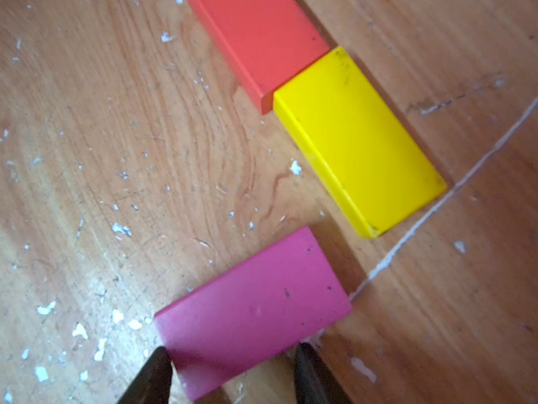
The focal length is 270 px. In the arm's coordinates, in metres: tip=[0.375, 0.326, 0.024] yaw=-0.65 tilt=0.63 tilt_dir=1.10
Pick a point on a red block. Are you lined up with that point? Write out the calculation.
Red block: at (252, 29)
Spot straight below the gripper: (236, 362)
Error right in the image: about 0.007 m
Error up in the image: about 0.116 m
Image right, in the arm's axes = (cos(yaw), sin(yaw)) = (cos(-0.65), sin(-0.65)) = (0.796, -0.605)
Image up, in the arm's axes = (-sin(yaw), cos(yaw)) = (0.605, 0.796)
Move = error right * image right + error up * image up = 0.007 * (0.796, -0.605) + 0.116 * (0.605, 0.796) = (0.076, 0.088) m
Goal = tip + move = (0.375, 0.326) + (0.076, 0.088) = (0.451, 0.414) m
Distance to move = sqrt(0.076^2 + 0.088^2) = 0.116 m
Lined up (within 0.02 m)? 0.116 >= 0.02, so no
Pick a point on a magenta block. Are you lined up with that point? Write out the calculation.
Magenta block: at (252, 309)
Spot straight below the gripper: (236, 362)
Error right in the image: about 0.007 m
Error up in the image: about 0.019 m
Image right, in the arm's axes = (cos(yaw), sin(yaw)) = (cos(-0.65), sin(-0.65)) = (0.796, -0.605)
Image up, in the arm's axes = (-sin(yaw), cos(yaw)) = (0.605, 0.796)
Move = error right * image right + error up * image up = 0.007 * (0.796, -0.605) + 0.019 * (0.605, 0.796) = (0.017, 0.011) m
Goal = tip + move = (0.375, 0.326) + (0.017, 0.011) = (0.392, 0.337) m
Distance to move = sqrt(0.017^2 + 0.011^2) = 0.02025 m
Lined up (within 0.02 m)? 0.02025 >= 0.02, so no
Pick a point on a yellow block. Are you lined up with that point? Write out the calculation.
Yellow block: at (352, 139)
Spot straight below the gripper: (236, 362)
Error right in the image: about 0.041 m
Error up in the image: about 0.073 m
Image right, in the arm's axes = (cos(yaw), sin(yaw)) = (cos(-0.65), sin(-0.65)) = (0.796, -0.605)
Image up, in the arm's axes = (-sin(yaw), cos(yaw)) = (0.605, 0.796)
Move = error right * image right + error up * image up = 0.041 * (0.796, -0.605) + 0.073 * (0.605, 0.796) = (0.077, 0.033) m
Goal = tip + move = (0.375, 0.326) + (0.077, 0.033) = (0.452, 0.359) m
Distance to move = sqrt(0.077^2 + 0.033^2) = 0.084 m
Lined up (within 0.02 m)? 0.084 >= 0.02, so no
